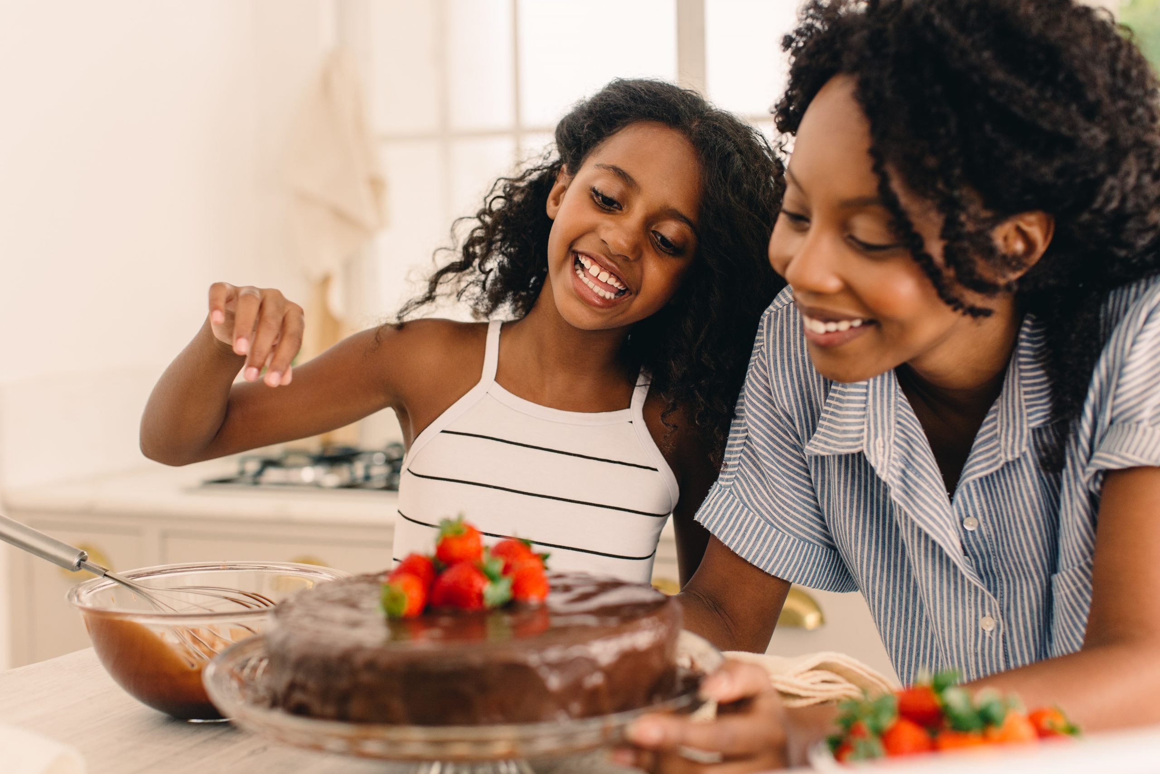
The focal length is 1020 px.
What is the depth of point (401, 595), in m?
0.743
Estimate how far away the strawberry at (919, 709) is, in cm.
60.4
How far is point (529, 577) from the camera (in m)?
0.777
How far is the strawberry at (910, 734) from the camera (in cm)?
56.5
